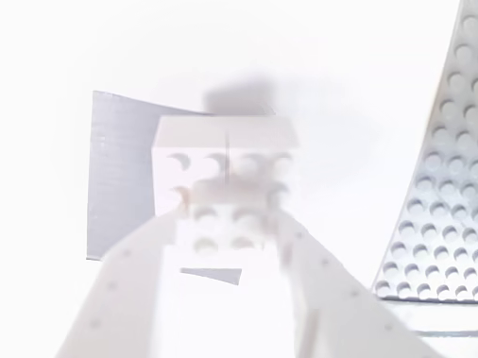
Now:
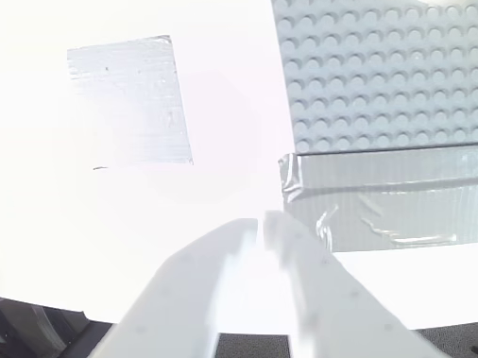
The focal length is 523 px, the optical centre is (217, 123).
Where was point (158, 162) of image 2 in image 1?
[188, 275]
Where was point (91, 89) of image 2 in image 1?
[118, 161]
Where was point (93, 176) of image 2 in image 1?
[81, 266]
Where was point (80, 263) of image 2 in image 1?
[29, 345]
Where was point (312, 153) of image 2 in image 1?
[387, 298]
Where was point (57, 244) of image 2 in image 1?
[0, 318]
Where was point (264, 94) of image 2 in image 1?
[367, 231]
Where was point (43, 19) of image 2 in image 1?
[70, 33]
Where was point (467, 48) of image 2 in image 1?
out of view
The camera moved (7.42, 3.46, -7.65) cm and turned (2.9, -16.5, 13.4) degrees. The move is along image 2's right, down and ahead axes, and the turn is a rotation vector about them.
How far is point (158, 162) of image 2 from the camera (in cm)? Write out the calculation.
In image 1: (188, 275)
Lens distortion: too large to triangulate
Depth by eye ≈ 22.8 cm
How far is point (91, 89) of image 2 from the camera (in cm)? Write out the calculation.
In image 1: (118, 161)
Lens distortion: small
With the camera's turn undone = (118, 161) rotated by (-2.9, 16.5, -13.4) degrees = (283, 191)
Parallax in x = 283 - 91 = 192 px
Pixels from centre = 283 - 217 = 66 px
Depth = (focal length * move right - pixels from centre * move ahead) / parallax = (523 * 7.42 - 66 * (-7.65)) / 192 = (3880.66 - (-504.9)) / 192 = 4385.56 / 192 = 22.8 cm
